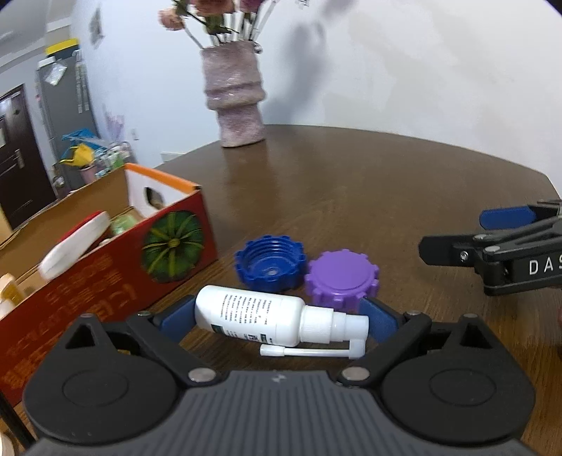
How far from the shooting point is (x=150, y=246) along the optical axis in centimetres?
17.4

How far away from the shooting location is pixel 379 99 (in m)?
0.52

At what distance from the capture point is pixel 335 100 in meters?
0.59

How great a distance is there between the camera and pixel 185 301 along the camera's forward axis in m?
0.13

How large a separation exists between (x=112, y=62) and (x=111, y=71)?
9.2cm

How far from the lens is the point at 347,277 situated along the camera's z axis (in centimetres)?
17.1

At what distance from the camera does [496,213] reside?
174 millimetres

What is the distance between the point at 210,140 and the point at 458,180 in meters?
0.95

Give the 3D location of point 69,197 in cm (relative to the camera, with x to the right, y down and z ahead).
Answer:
(-29.1, -5.1, 27.4)

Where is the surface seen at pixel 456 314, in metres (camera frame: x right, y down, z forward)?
(0.124, 0.056, 0.148)

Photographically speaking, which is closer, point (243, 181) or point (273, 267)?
point (273, 267)

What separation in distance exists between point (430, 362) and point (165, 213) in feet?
0.58

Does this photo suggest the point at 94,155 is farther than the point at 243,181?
Yes

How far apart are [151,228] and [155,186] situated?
11.6 cm

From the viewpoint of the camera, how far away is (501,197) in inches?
10.42

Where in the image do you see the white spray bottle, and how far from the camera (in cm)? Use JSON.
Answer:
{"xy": [262, 317], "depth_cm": 12.5}

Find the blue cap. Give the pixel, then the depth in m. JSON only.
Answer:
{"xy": [269, 268], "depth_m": 0.200}

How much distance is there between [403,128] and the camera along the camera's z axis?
1.694 feet

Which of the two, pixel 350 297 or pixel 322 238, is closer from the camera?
pixel 350 297
